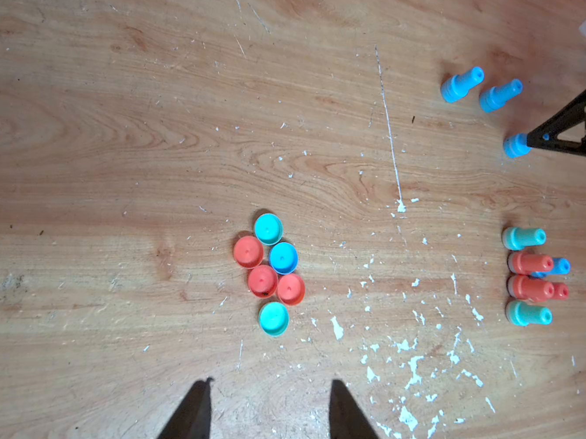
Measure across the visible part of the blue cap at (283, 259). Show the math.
Physical size ≈ 2.7 cm
Endpoints: (283, 242), (283, 274)
Apparent size = 274 - 242 = 32 px
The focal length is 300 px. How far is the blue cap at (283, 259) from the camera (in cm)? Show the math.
Depth = focal length · physical size / apparent size = 300 · 2.7 / 32 = 25.3 cm
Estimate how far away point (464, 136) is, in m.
0.357
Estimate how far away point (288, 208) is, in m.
0.277
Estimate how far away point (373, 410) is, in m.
0.275
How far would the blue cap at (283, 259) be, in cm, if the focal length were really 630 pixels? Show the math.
Depth = focal length · physical size / apparent size = 630 · 2.7 / 32 = 53.2 cm
